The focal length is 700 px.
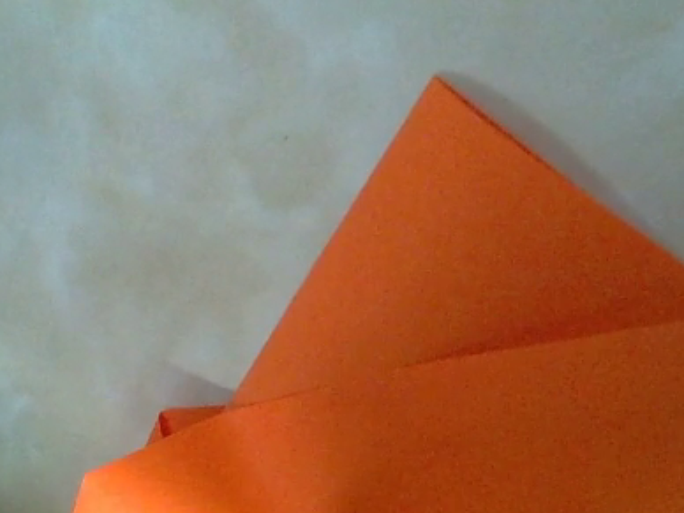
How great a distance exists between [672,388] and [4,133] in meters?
0.10

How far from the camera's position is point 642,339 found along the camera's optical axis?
0.201 ft

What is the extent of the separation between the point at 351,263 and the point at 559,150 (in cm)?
2.5

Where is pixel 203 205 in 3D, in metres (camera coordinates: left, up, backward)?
(0.018, 0.006, -0.090)

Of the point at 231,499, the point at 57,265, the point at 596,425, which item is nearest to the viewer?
the point at 596,425

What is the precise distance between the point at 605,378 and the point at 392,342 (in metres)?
0.02

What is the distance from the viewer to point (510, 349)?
67 millimetres

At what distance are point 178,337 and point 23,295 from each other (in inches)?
1.36

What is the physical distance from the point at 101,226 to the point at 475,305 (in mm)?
58

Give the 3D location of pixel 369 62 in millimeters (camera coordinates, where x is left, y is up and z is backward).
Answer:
(-3, 20, -75)

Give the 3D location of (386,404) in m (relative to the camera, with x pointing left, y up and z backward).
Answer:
(-0.005, -0.016, -0.074)

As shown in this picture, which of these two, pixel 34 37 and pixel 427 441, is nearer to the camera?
pixel 427 441

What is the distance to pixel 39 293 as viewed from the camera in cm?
11.1

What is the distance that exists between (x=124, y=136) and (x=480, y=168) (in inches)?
2.00

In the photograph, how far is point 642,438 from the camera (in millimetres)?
62

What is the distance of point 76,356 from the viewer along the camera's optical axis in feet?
0.36

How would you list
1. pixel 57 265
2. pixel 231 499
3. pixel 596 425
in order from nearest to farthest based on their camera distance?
pixel 596 425 < pixel 231 499 < pixel 57 265

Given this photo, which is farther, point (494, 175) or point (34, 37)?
point (34, 37)

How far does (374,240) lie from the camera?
7.6 cm

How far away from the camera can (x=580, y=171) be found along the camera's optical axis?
6.6 centimetres

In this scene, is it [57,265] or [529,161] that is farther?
[57,265]

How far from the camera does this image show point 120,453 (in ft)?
0.36

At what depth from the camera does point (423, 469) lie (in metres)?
0.07
